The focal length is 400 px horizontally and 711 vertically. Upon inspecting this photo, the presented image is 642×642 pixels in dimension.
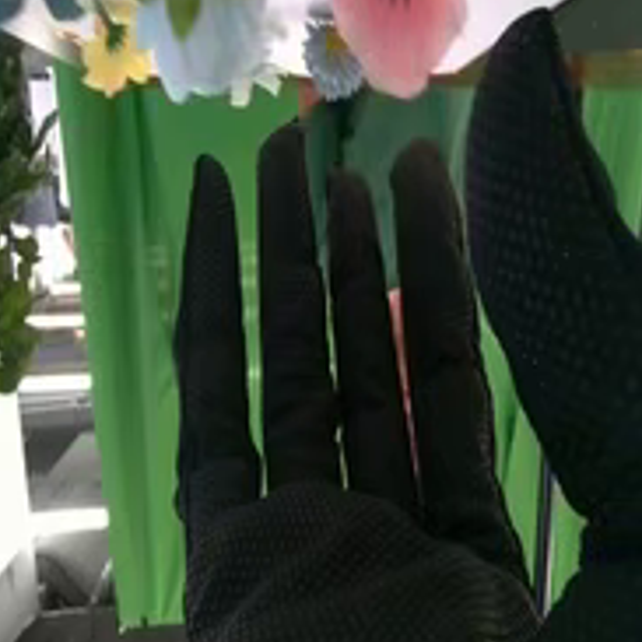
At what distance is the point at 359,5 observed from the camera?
0.151 meters

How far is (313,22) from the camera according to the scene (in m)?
0.220

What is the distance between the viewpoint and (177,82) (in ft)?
0.464

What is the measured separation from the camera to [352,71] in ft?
0.765

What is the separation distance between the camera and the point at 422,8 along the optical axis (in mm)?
149

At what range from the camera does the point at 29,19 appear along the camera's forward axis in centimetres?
21.2

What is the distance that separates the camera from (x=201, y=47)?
135 mm

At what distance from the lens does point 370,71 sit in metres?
0.159

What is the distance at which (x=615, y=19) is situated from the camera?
0.208 m
